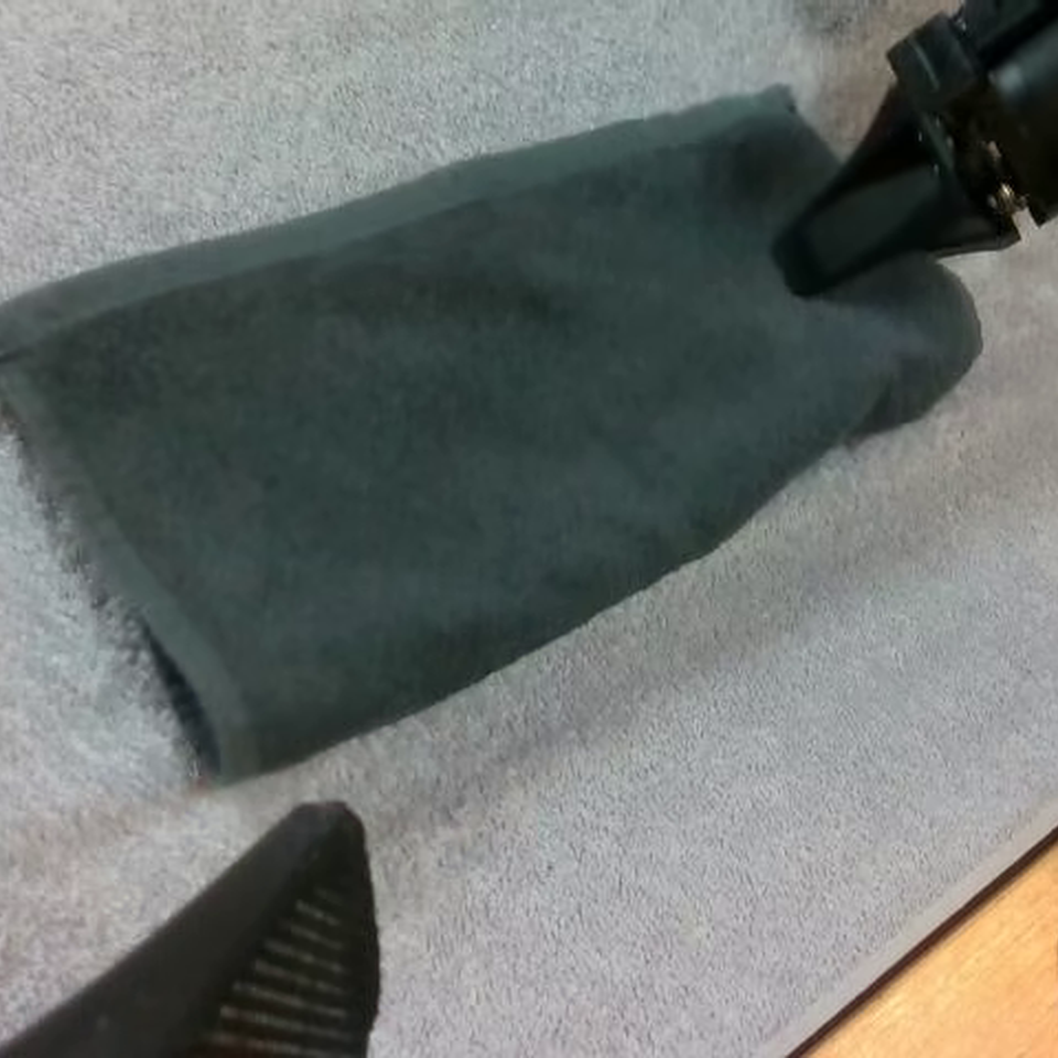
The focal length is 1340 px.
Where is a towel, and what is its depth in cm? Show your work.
Pixel: (466, 439)
Edge pixels: (392, 189), (602, 609)
Size in pixels = sqrt((602 - 392)**2 + (609 - 189)**2) = 470 px
True size ~ 14.0 cm
Depth = focal length * true size / size in pixels = 1340 * 14.0 / 470 = 39.9 cm
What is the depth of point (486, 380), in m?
0.40
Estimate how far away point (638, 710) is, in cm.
39.0
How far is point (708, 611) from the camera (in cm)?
41.1
